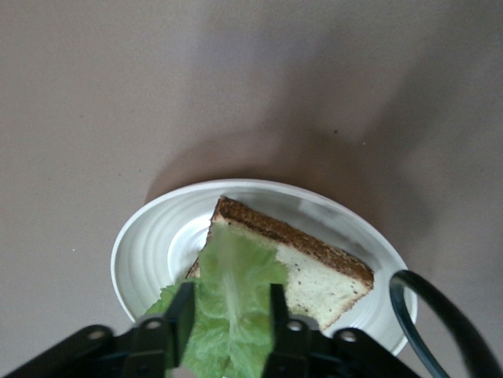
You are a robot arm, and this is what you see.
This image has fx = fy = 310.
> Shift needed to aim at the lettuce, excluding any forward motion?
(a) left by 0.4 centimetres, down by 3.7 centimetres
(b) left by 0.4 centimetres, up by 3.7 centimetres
a
